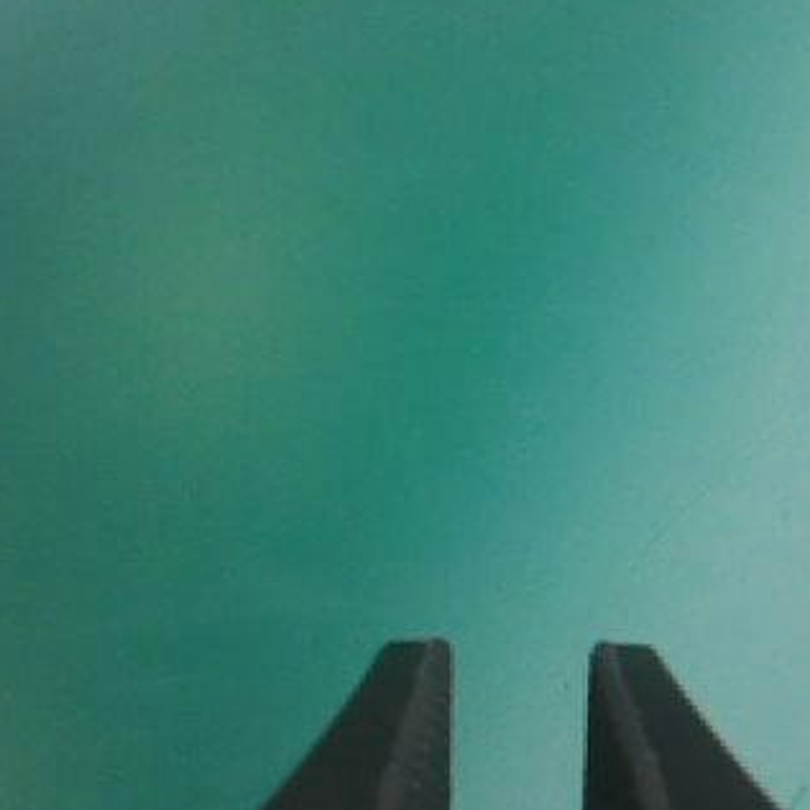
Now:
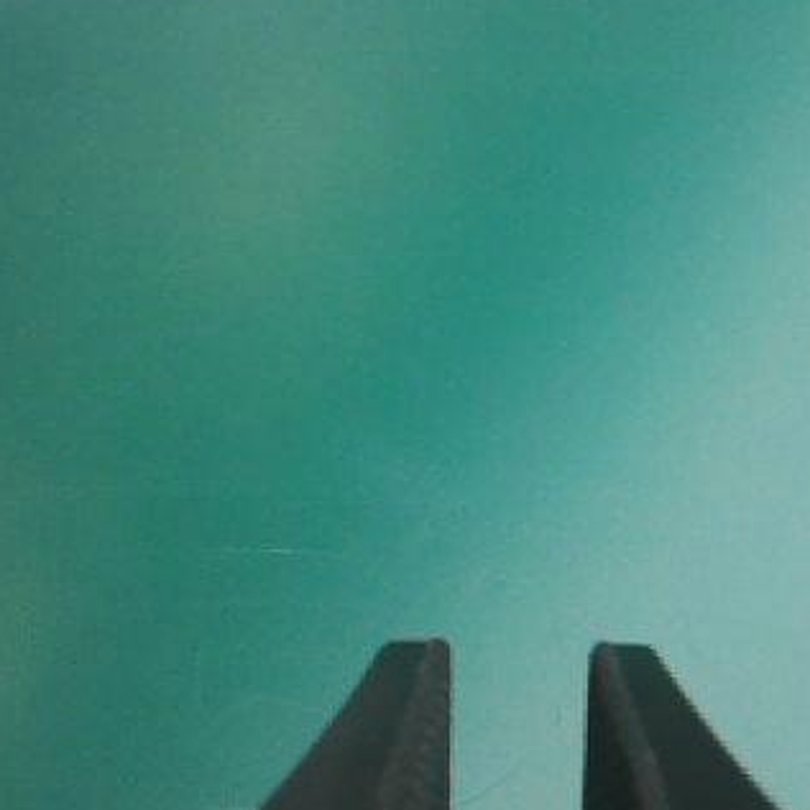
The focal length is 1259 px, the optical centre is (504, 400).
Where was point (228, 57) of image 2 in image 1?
[56, 125]
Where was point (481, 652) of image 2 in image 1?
hidden
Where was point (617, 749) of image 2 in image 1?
on the gripper
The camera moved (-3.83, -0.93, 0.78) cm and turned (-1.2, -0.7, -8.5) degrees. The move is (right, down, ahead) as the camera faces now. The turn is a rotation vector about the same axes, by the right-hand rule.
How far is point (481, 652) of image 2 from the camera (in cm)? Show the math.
Match in image 1: hidden, so can't triangulate
Depth ≈ 33.1 cm
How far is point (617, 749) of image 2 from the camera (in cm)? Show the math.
Match in image 1: it moves with the camera, so can't triangulate
Depth ≈ 9.8 cm
